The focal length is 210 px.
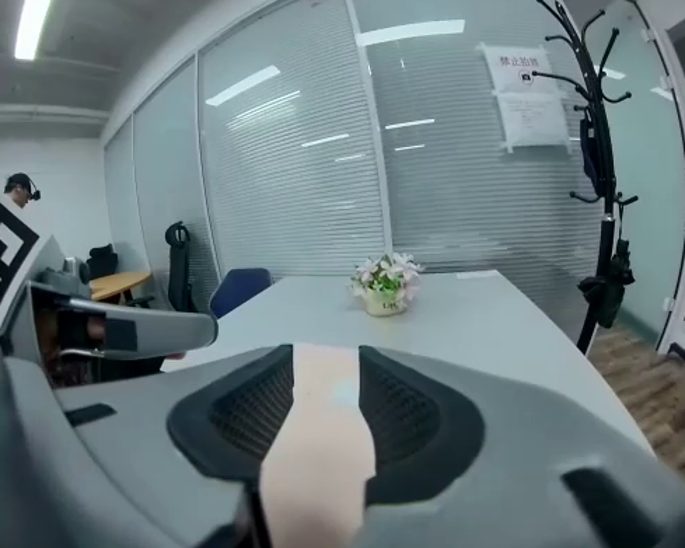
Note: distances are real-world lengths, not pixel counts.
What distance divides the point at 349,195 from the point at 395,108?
42.6 centimetres

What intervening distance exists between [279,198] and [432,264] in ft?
2.587

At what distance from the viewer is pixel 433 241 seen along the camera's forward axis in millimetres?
855

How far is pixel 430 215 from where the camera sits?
82.2 centimetres

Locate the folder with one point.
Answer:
(320, 453)

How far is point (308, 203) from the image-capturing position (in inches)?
37.34

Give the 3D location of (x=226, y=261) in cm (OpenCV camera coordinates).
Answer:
(-73.7, -6.6, 122.2)

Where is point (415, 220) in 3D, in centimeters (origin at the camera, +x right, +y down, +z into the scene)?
(30.9, -21.8, 84.8)

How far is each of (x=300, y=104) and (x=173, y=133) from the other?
110.4cm

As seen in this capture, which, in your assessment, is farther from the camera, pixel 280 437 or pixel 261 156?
pixel 261 156

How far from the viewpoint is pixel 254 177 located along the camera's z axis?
981 mm

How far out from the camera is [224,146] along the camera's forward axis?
0.969 m

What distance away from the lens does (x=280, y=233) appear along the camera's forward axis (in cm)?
104.1

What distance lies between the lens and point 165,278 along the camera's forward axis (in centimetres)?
152.6

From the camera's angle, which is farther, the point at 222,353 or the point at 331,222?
the point at 331,222

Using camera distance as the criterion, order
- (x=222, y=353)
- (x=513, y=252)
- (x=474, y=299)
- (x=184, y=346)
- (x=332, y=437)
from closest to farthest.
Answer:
(x=184, y=346) → (x=332, y=437) → (x=222, y=353) → (x=474, y=299) → (x=513, y=252)

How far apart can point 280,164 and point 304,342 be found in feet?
2.749

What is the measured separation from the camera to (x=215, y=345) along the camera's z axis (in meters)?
0.521
